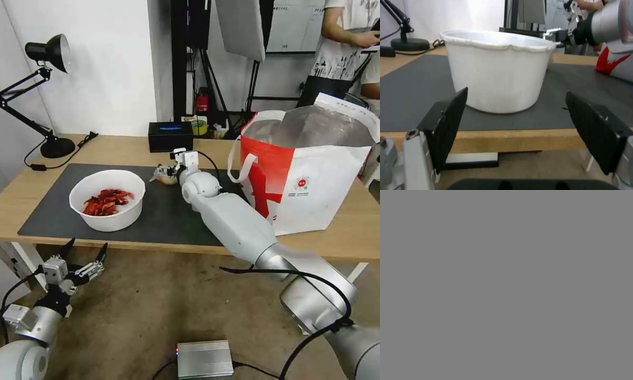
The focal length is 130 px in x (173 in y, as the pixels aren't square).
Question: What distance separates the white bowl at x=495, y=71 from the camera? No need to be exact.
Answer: That's 191mm.

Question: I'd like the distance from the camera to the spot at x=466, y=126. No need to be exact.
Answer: Depth: 202mm.

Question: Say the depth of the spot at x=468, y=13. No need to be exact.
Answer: It's 732mm away.

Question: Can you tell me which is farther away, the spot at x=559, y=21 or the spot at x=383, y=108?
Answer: The spot at x=559, y=21 sits farther back.

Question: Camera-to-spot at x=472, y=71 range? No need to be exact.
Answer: It's 199mm away.

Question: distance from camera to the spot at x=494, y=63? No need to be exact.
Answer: 186mm, roughly.

